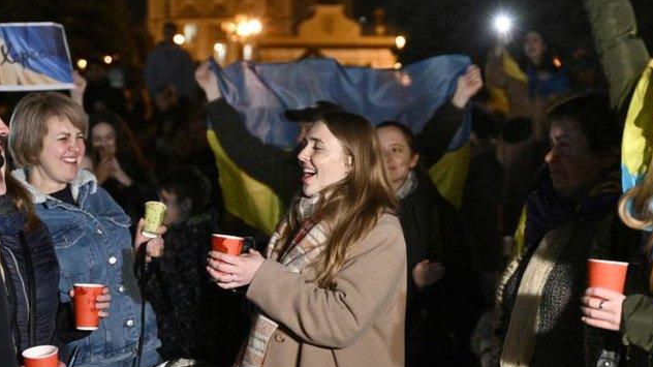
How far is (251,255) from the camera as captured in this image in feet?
13.4

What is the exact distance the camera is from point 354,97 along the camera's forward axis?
28.6 feet

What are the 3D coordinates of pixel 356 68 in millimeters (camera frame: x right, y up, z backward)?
(251, 946, -8647)

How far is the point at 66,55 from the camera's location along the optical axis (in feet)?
24.1

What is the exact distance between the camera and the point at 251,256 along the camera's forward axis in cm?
408

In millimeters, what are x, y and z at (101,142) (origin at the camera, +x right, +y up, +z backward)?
(-1633, 300, -7622)

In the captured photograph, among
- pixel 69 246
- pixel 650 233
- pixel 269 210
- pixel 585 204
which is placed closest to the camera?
pixel 650 233

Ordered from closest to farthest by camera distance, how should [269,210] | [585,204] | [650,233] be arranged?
[650,233] < [585,204] < [269,210]

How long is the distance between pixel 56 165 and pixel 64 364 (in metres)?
1.00

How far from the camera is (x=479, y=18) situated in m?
23.5

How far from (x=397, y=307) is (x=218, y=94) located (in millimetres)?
3382

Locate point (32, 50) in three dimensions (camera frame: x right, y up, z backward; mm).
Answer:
(-2014, 913, -7189)

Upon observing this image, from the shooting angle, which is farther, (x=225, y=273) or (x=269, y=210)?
(x=269, y=210)

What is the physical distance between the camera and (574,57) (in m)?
14.7

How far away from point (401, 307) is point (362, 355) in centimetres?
29

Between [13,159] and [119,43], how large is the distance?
6492 cm

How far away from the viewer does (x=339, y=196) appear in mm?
4379

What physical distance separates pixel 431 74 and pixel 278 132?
132 cm

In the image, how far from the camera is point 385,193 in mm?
4441

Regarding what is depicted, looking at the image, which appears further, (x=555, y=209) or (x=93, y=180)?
(x=93, y=180)

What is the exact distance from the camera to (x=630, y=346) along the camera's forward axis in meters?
3.49

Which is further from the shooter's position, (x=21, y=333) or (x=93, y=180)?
(x=93, y=180)

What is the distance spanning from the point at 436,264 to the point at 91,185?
1.95 metres
